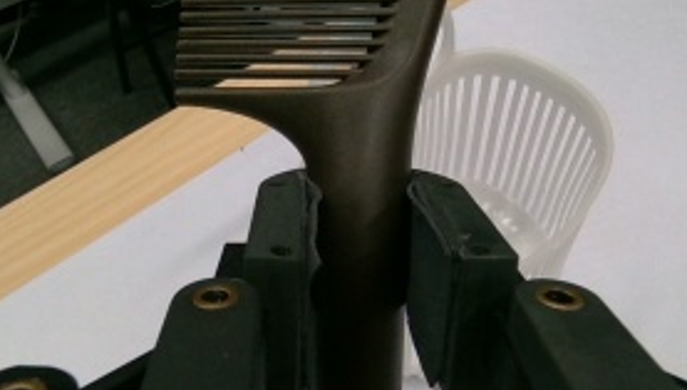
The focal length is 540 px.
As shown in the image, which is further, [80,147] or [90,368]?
[80,147]

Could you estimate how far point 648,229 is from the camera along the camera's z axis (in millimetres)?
300

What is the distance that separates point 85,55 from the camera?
1.688 metres

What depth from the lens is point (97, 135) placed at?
1433 mm

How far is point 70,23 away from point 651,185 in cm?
196.3

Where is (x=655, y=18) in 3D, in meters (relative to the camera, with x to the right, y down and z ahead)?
(0.240, -0.135, 0.428)

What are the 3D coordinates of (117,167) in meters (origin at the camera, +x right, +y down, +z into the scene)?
(-0.167, -0.020, 0.392)

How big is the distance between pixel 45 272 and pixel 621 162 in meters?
0.351

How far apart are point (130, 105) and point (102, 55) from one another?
0.304m

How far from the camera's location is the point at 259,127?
1.344 feet

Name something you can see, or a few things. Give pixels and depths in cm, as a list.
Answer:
- basket [514,130]: 26.9 cm

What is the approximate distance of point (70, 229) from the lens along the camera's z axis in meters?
0.355

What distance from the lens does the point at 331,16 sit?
3.72 inches

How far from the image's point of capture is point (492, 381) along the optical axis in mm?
80

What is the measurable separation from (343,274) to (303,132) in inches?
1.03

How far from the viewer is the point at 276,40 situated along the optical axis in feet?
0.309

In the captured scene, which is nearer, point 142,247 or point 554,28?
point 142,247

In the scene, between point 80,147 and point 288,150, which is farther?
point 80,147
